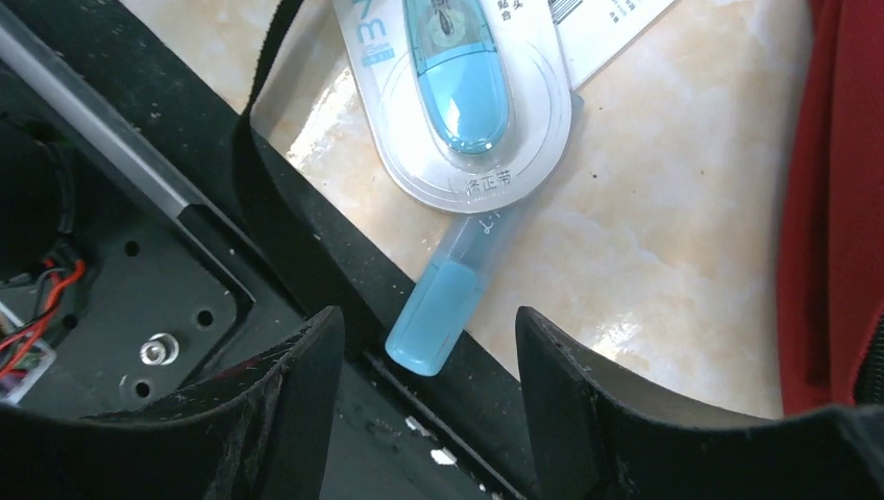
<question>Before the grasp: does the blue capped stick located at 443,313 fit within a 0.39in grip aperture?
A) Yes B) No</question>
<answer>B</answer>
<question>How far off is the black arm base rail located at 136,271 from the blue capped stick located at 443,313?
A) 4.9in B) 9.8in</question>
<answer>A</answer>
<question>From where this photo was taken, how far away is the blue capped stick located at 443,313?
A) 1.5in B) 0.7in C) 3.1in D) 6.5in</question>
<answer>D</answer>
